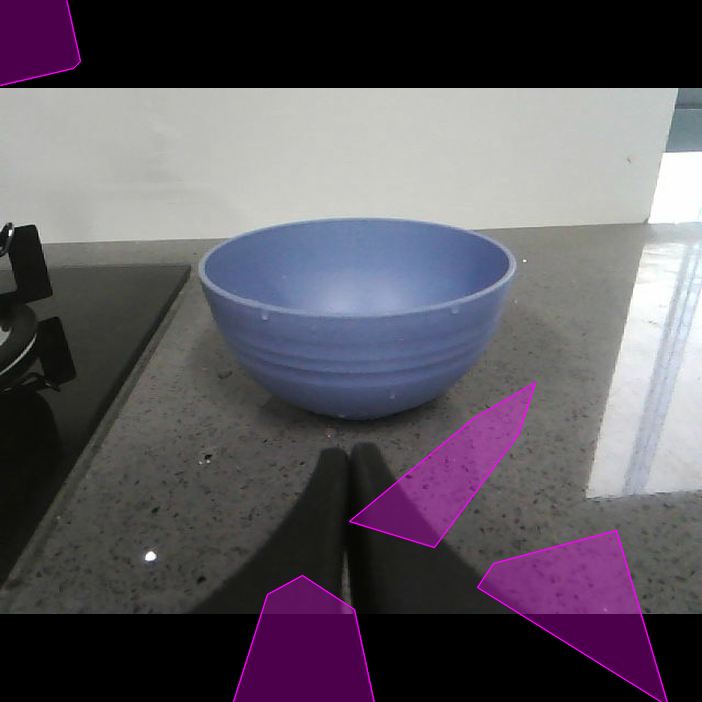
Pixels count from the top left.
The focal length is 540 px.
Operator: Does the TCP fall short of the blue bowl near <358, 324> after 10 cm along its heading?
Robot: No.
